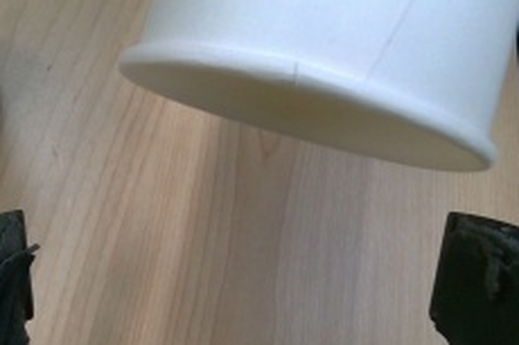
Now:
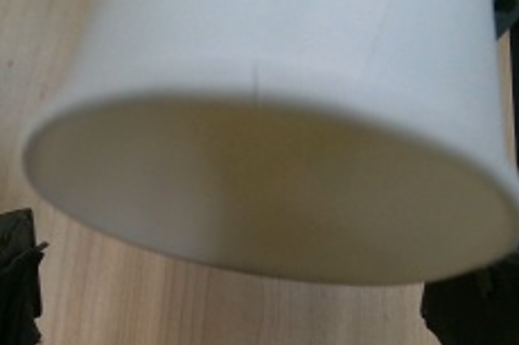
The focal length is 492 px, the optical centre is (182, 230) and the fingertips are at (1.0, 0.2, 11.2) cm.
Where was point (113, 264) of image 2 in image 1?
[125, 265]
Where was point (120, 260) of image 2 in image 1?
[131, 261]
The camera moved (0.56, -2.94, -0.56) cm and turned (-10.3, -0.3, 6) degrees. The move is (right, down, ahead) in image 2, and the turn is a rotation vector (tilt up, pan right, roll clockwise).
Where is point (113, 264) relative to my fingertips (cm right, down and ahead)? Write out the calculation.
Same point in image 1: (125, 265)
Lens distortion: small
Without the rotation = (125, 265) rotated by (10.3, 0.3, -6) degrees = (127, 182)
Disparity in y = 182 − 264 = -82 px
Pixels from centre = 182 − 230 = -48 px
Depth = (focal length × move down − pixels from centre × move ahead) / disparity = (492 × (-2.94) − (-48) × (-0.56)) / (-82) = (-1446.48 − 26.88) / (-82) = -1473.36 / (-82) = 18.0 cm
Right of the camera = (x − centre x) × depth / focal length = (113 − 182) × 18.0 / 492 = -2.5 cm
Down from the camera = (y − centre y) × depth / focal length = (264 − 230) × 18.0 / 492 = 1.2 cm
Offset = (right, down, depth) − fingertips = (-2.5, 1.2, 18.0) − (1.0, 0.2, 11.2) = (-3.5, 1.0, 6.8) cm
Between the fingers? no
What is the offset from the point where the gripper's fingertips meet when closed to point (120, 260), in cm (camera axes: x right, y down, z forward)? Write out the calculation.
Same point in image 1: (131, 261)
Lens distortion: small
Without the rotation = (131, 261) rotated by (10.3, 0.3, -6) degrees = (132, 177)
Disparity in y = 177 − 260 = -83 px
Pixels from centre = 177 − 230 = -53 px
Depth = (focal length × move down − pixels from centre × move ahead) / disparity = (492 × (-2.94) − (-53) × (-0.56)) / (-83) = (-1446.48 − 29.68) / (-83) = -1476.16 / (-83) = 17.8 cm
Right of the camera = (x − centre x) × depth / focal length = (120 − 182) × 17.8 / 492 = -2.2 cm
Down from the camera = (y − centre y) × depth / focal length = (260 − 230) × 17.8 / 492 = 1.1 cm
Offset = (right, down, depth) − fingertips = (-2.2, 1.1, 17.8) − (1.0, 0.2, 11.2) = (-3.2, 0.9, 6.6) cm
Between the fingers? no
